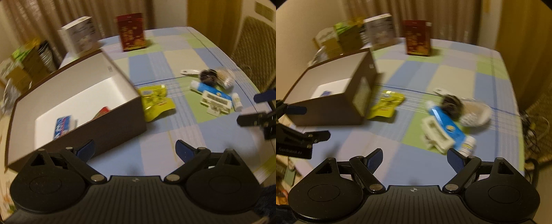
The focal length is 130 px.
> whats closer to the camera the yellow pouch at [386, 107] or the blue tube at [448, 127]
The blue tube
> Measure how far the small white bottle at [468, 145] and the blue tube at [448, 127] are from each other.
2.6 inches
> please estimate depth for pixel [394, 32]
22.2 inches
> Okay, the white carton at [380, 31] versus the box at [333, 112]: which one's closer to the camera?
The box
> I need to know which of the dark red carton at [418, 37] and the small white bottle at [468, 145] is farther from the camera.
The dark red carton
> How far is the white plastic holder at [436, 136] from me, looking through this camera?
10.5 inches
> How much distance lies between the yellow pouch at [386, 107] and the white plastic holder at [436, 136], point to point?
6.1 inches
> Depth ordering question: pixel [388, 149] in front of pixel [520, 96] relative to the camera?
Yep
